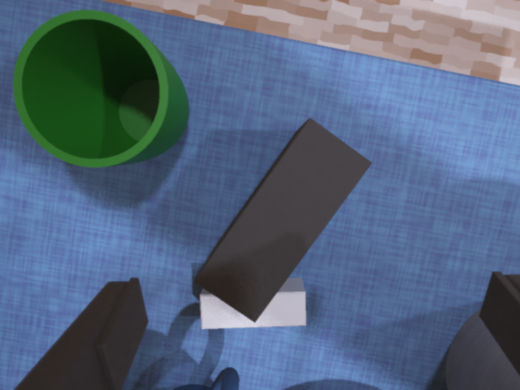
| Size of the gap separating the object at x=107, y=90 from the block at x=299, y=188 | 48mm |
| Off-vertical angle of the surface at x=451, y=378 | 3° |
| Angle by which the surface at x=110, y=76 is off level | 78° |
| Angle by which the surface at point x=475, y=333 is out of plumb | 3° |
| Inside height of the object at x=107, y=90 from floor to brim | 76mm |
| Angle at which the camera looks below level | 84° |
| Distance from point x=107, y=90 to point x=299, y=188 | 131mm |
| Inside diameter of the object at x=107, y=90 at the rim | 56mm |
